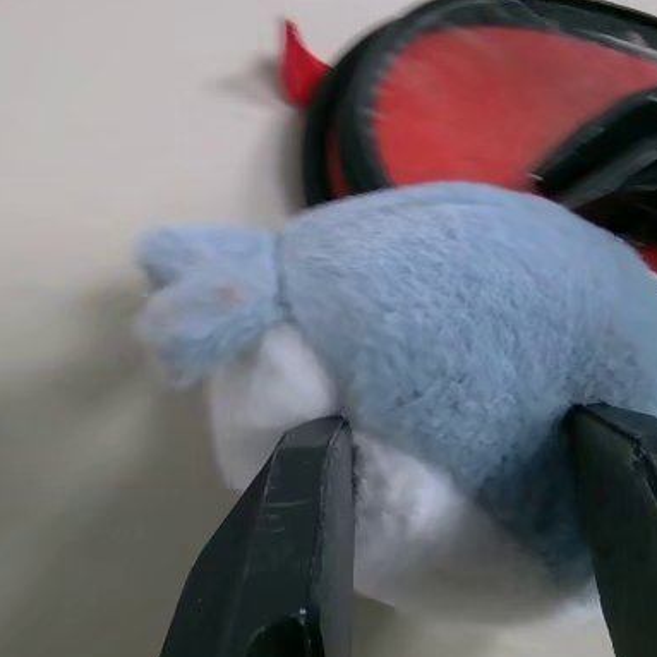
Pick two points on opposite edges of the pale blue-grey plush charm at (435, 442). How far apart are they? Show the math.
True span: about 6.8 cm
Edge pixels: (392, 191), (466, 617)
Span in the image = sqrt((466 - 392)^2 + (617 - 191)^2) = 432 px
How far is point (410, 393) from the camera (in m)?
0.093
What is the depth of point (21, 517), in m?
0.112
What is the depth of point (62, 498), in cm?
11.5
